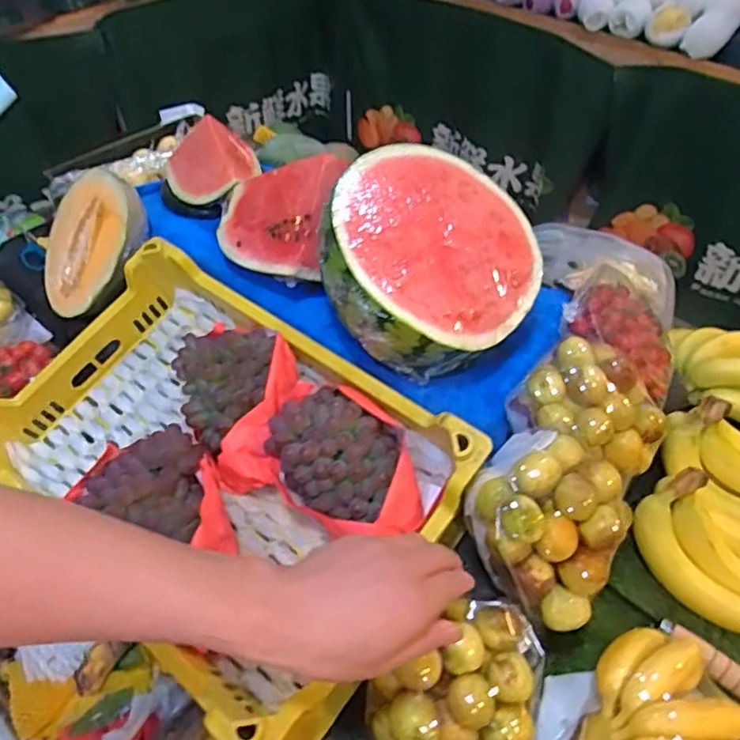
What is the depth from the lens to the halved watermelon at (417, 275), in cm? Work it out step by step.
Edge pixels: (424, 145), (424, 379)
Real size across the view ~ 24.2 cm
Size in pixels = 379 - 145 = 234 px
Focal length ~ 610 px
Depth = focal length * real size / size in pixels = 610 * 24.2 / 234 = 63.1 cm
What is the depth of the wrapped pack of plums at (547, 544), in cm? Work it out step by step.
Edge pixels: (474, 479), (609, 574)
Real size across the view ~ 14.2 cm
Size in pixels = sqrt((609 - 474)**2 + (574 - 479)**2) = 165 px
Depth = focal length * real size / size in pixels = 610 * 14.2 / 165 = 52.5 cm
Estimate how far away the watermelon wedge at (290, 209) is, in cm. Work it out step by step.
Edge pixels: (328, 152), (299, 280)
Real size across the view ~ 14.9 cm
Size in pixels = sqrt((328 - 299)**2 + (280 - 152)**2) = 131 px
Depth = focal length * real size / size in pixels = 610 * 14.9 / 131 = 69.4 cm
